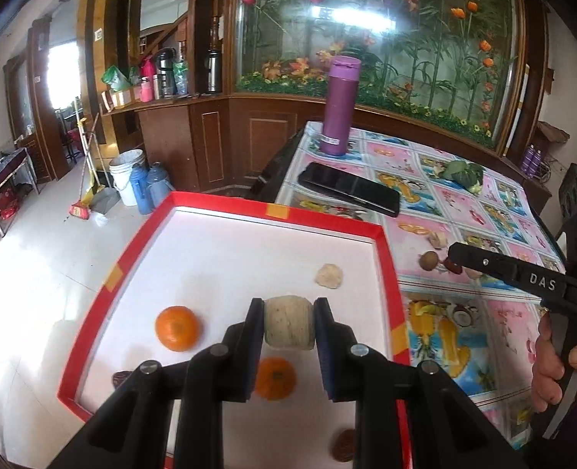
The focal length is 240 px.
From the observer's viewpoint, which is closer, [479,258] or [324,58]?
[479,258]

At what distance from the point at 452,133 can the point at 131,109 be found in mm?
2027

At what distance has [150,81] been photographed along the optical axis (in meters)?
1.131

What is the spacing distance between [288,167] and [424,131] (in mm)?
1144

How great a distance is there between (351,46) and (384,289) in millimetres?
1339

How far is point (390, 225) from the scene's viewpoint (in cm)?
32.2

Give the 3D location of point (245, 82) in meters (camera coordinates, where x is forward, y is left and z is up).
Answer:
(1.197, 0.256, 0.920)

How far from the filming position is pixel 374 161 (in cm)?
49.3

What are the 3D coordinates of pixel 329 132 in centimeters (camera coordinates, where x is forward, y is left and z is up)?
(46.4, -8.7, 21.6)

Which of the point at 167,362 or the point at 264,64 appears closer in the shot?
the point at 167,362

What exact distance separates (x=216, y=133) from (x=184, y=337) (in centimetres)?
142.4

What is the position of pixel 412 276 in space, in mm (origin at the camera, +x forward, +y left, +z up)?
(253, -150, -49)

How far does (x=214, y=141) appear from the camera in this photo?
1353 mm

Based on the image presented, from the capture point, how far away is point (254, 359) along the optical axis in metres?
0.076

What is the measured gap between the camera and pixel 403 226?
1.057ft

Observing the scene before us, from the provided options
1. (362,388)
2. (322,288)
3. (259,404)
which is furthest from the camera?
(322,288)

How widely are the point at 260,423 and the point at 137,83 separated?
1.930 metres

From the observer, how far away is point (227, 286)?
20.8cm

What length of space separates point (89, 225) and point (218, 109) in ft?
4.383

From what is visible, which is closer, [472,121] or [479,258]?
[479,258]

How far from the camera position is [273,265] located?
234mm

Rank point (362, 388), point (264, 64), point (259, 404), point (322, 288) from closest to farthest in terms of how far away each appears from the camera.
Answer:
1. point (362, 388)
2. point (259, 404)
3. point (322, 288)
4. point (264, 64)

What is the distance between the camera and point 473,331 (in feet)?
0.630
